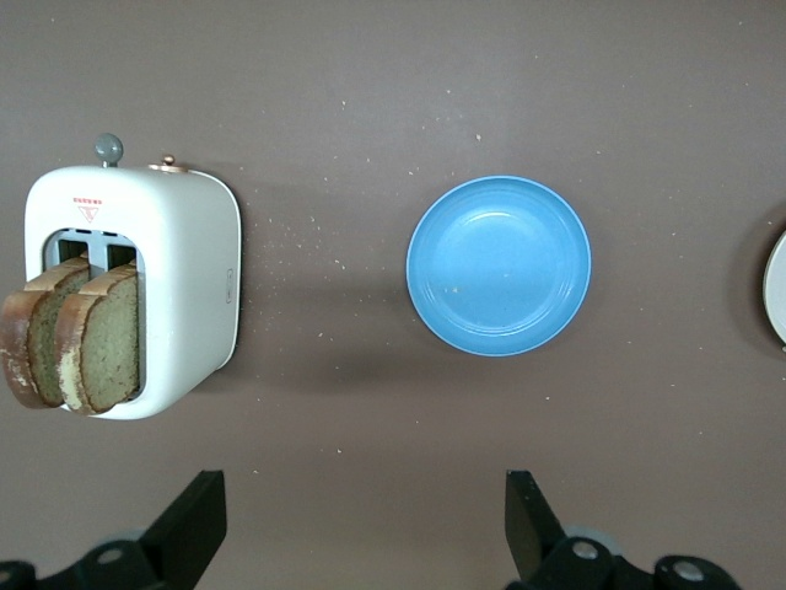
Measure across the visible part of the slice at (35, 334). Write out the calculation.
Real span ~ 10.3 cm
Opposite edges: (22, 402), (49, 268)
Span in pixels = sqrt((49 - 22)**2 + (402 - 268)**2) = 137 px
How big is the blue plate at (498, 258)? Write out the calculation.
Real span ~ 19.9 cm
Opposite edges: (407, 266), (590, 266)
Span in pixels = 590 - 407 = 183 px
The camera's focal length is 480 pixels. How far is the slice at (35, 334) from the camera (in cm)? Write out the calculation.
Depth = focal length * real span / span in pixels = 480 * 10.3 / 137 = 36.1 cm
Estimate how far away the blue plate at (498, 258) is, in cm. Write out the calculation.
Depth = focal length * real span / span in pixels = 480 * 19.9 / 183 = 52.2 cm
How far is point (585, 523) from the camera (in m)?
0.609
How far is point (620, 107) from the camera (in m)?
0.499
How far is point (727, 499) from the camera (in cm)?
59.3
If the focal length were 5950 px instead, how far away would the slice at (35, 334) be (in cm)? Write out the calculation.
Depth = focal length * real span / span in pixels = 5950 * 10.3 / 137 = 447.3 cm
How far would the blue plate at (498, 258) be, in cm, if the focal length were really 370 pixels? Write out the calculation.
Depth = focal length * real span / span in pixels = 370 * 19.9 / 183 = 40.2 cm
